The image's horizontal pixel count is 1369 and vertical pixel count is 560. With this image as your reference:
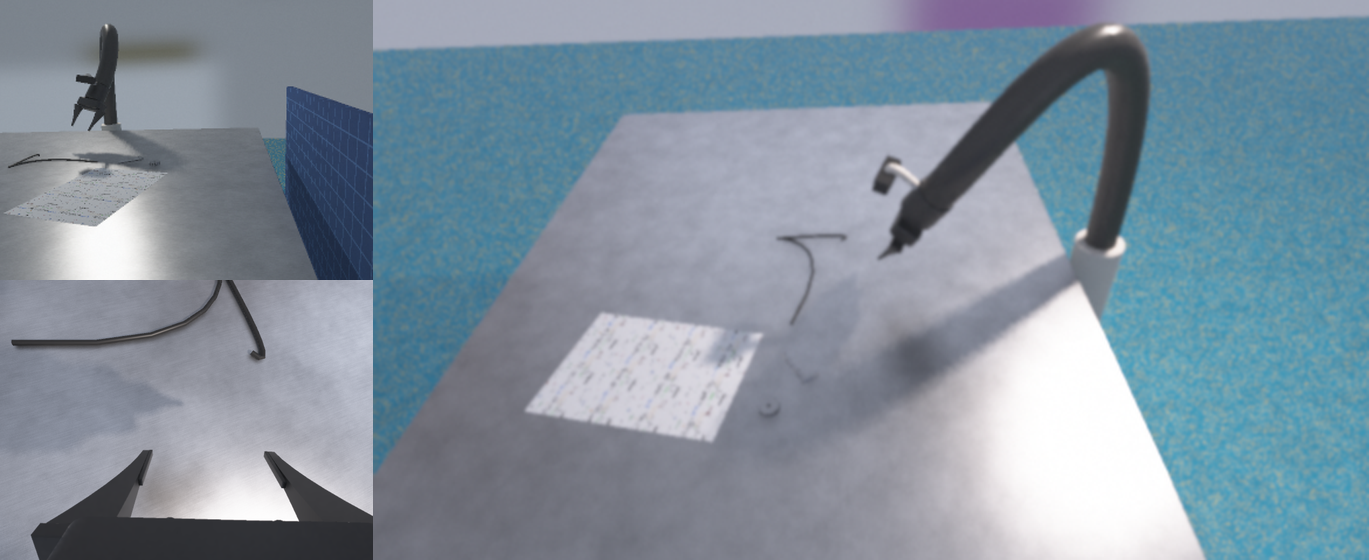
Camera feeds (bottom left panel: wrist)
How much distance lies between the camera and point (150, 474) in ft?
0.690

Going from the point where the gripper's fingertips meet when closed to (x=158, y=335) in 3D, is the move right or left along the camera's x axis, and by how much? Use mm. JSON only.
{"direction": "left", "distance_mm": 44}

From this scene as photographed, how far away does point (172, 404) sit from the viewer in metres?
0.228

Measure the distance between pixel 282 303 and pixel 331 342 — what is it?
7.6 centimetres

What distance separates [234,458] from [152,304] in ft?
0.625

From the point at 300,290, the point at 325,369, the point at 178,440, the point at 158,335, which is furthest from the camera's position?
the point at 300,290

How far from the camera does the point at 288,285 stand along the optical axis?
283 mm

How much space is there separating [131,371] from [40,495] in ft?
0.458

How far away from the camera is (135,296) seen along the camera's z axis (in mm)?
250

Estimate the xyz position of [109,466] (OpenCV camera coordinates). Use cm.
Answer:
(-7.1, 4.3, 20.7)

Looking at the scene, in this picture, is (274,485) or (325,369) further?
(325,369)

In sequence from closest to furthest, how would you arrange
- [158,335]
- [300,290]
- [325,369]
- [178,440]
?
[178,440], [158,335], [325,369], [300,290]

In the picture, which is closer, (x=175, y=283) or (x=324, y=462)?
(x=324, y=462)

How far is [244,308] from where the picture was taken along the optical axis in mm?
261

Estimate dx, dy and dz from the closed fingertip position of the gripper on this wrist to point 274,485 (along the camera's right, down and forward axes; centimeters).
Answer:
(7.4, 4.3, 7.6)

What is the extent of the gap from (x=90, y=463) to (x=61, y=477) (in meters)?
0.027

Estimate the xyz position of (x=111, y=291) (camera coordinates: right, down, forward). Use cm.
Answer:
(-8.4, -14.2, 24.8)

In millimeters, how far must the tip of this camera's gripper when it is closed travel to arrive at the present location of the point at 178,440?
76

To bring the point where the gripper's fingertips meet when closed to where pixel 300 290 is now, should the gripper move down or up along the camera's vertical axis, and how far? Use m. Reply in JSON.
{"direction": "up", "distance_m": 0.186}

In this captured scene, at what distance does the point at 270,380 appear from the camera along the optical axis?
250mm

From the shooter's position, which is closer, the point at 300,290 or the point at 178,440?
the point at 178,440

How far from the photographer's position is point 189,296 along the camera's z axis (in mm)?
260

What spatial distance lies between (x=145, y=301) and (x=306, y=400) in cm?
21.2

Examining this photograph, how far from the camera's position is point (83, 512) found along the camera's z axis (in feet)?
0.290

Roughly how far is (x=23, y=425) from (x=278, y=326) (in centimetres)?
29.1

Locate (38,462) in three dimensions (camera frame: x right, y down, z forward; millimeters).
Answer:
(-132, 38, 200)

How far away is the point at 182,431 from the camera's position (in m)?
0.224
